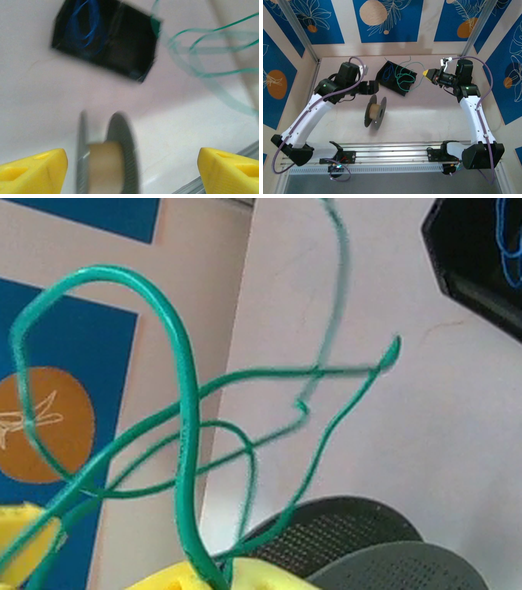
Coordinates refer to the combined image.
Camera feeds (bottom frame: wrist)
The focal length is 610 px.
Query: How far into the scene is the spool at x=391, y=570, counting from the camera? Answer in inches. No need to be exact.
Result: 14 in.
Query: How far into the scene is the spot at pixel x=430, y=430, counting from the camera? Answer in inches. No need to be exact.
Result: 20 in.
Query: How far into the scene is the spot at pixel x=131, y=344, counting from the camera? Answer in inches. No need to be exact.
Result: 35 in.
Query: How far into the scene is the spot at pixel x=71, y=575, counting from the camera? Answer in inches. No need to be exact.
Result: 33 in.
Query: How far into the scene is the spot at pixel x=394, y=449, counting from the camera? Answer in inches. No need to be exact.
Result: 22 in.
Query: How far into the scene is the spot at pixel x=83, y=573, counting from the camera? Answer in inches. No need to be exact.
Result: 33 in.
